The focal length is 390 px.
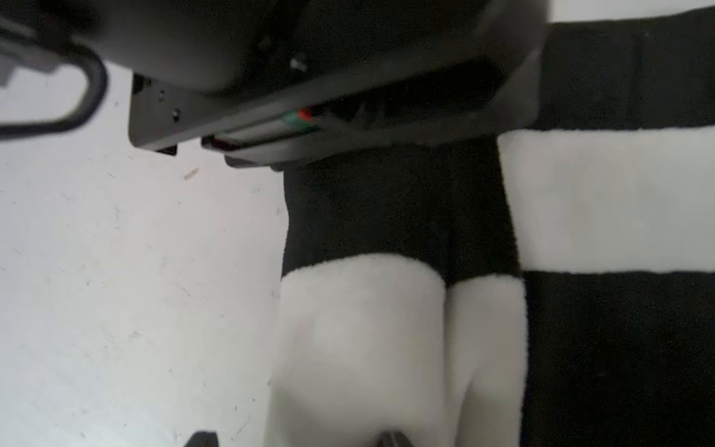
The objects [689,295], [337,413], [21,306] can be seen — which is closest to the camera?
[337,413]

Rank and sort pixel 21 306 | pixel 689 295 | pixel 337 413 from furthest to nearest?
pixel 689 295 > pixel 21 306 > pixel 337 413

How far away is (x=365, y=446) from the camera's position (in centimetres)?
9.7

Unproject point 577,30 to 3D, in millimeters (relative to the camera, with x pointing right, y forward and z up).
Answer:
(98, 199, 82)

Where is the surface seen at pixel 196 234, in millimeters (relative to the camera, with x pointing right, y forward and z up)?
(-69, 157, -4)

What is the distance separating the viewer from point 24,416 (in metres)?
0.129

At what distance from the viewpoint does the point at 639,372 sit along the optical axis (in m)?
0.157

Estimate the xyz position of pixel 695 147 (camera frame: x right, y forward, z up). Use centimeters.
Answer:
(13.7, 18.7, 2.9)

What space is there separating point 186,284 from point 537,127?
161 millimetres

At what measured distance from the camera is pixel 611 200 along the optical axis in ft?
0.579

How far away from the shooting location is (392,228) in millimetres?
117

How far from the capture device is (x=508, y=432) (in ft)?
0.384

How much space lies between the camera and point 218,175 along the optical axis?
0.165m

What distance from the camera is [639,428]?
15.2 centimetres

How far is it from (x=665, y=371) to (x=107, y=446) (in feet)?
0.676

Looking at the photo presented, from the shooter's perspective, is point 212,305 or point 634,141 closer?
point 212,305

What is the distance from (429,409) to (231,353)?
81mm

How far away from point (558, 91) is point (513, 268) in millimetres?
91

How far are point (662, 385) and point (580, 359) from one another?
28 millimetres

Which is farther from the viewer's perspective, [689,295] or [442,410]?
[689,295]

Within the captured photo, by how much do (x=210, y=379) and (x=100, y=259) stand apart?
6.7 cm

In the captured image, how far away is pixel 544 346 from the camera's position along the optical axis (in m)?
0.155

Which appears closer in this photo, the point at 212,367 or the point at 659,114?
the point at 212,367
